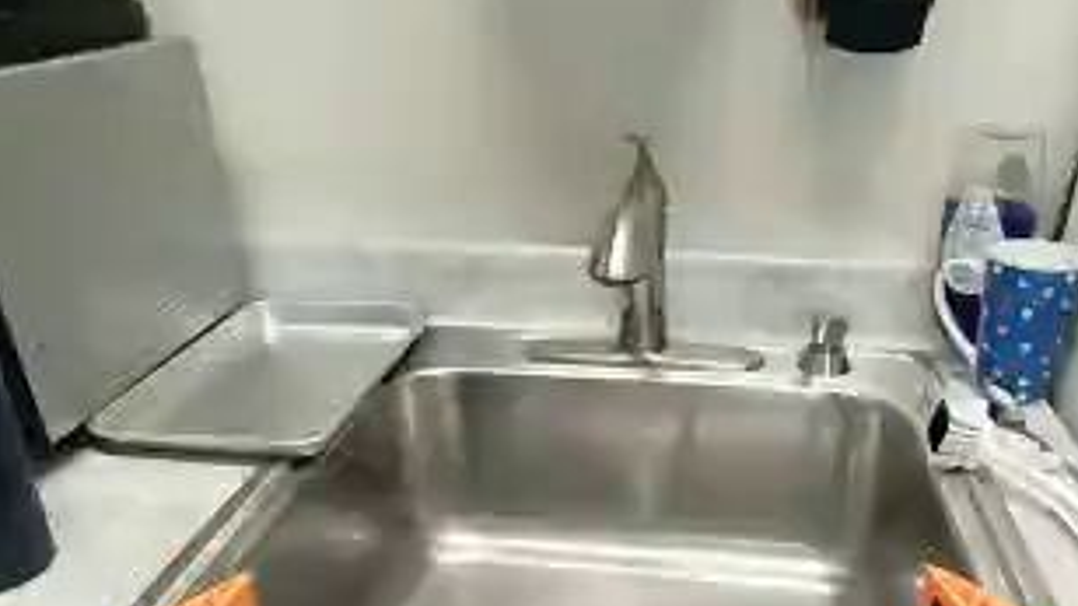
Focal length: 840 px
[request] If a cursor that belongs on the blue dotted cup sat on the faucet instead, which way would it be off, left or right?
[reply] left
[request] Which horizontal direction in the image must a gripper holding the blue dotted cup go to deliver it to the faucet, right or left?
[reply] left
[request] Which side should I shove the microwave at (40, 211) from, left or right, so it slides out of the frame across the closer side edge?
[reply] right
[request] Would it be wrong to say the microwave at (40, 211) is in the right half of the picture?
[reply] yes
